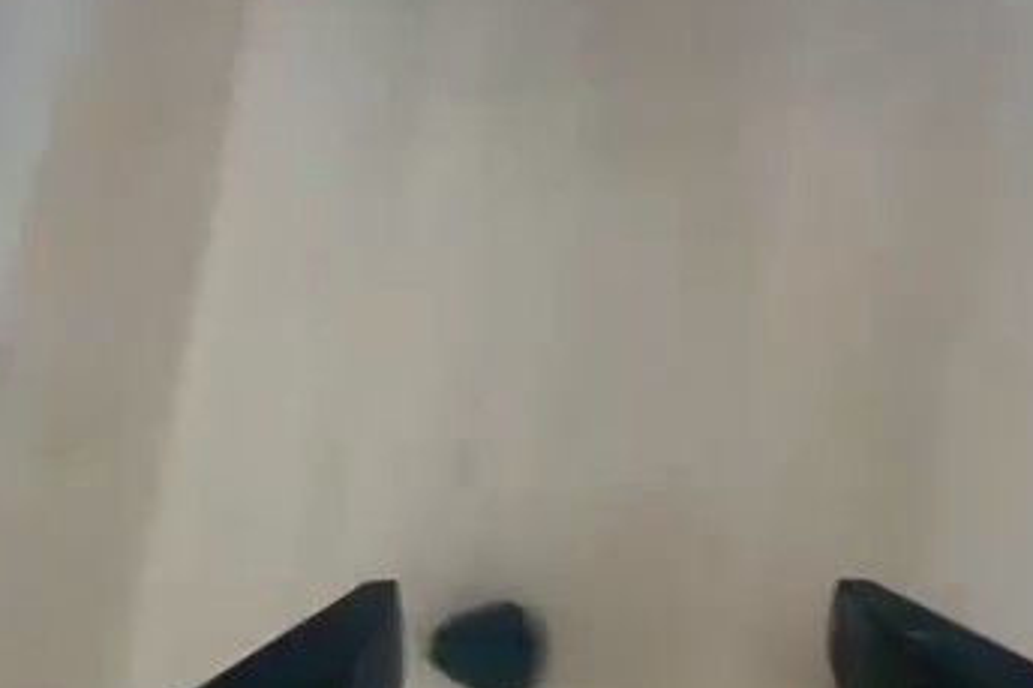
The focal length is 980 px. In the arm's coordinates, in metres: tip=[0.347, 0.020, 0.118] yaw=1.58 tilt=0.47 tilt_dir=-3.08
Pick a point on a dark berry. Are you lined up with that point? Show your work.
Dark berry: pixel (490, 650)
Going straight down, the gripper lands at: (567, 604)
Gap right in the picture ≈ -0.018 m
Gap up in the picture ≈ -0.010 m
Picture right, in the arm's axes = (cos(yaw), sin(yaw)) = (cos(1.58), sin(1.58)) = (-0.009, 1.000)
Picture up, in the arm's axes = (-sin(yaw), cos(yaw)) = (-1.000, -0.009)
Move = gap right × picture right + gap up × picture up = -0.018 × (-0.009, 1.000) + (-0.010) × (-1.000, -0.009) = (0.010, -0.018) m
Goal = tip + move = (0.347, 0.020) + (0.010, -0.018) = (0.357, 0.002) m
Distance to move = √(0.010² + (-0.018)²) = 0.021 m
Lined up (within 0.02 m)? 0.021 ≥ 0.02, so no
